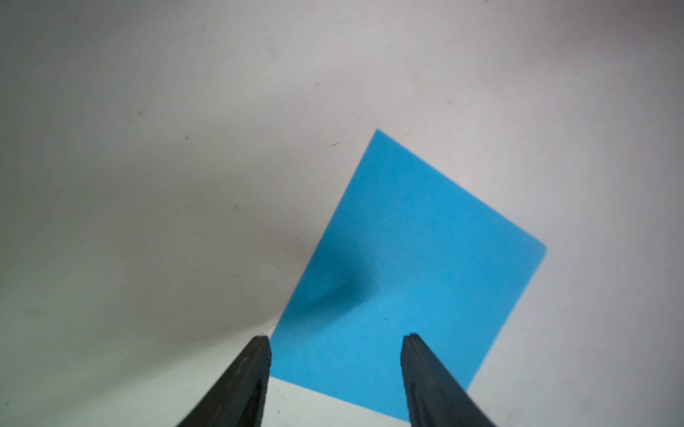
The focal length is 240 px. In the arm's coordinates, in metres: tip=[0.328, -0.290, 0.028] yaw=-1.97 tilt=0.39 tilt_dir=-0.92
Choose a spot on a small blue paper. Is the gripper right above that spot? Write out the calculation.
Small blue paper: pixel (421, 263)
Where the gripper would land: (330, 320)
Gap right in the image: about 0.045 m
Gap up in the image: about 0.022 m
Image right, in the arm's axes = (cos(yaw), sin(yaw)) = (cos(-1.97), sin(-1.97)) = (-0.389, -0.921)
Image up, in the arm's axes = (-sin(yaw), cos(yaw)) = (0.921, -0.389)
Move = gap right * image right + gap up * image up = 0.045 * (-0.389, -0.921) + 0.022 * (0.921, -0.389) = (0.003, -0.050) m
Target = tip + move = (0.328, -0.290) + (0.003, -0.050) = (0.331, -0.340) m
Distance to move = sqrt(0.003^2 + (-0.050)^2) = 0.050 m
Lined up (within 0.02 m)? 0.050 >= 0.02, so no
